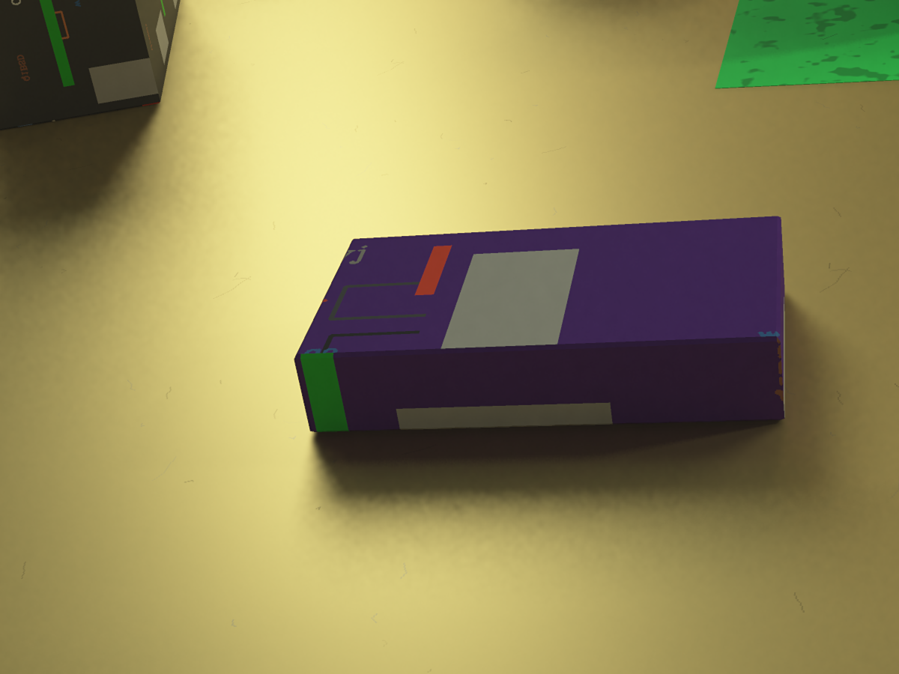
- What is the real-world size of the box at (551, 328) at its longest in centimetres? Tell me briefly.
- Around 10.4 cm long.
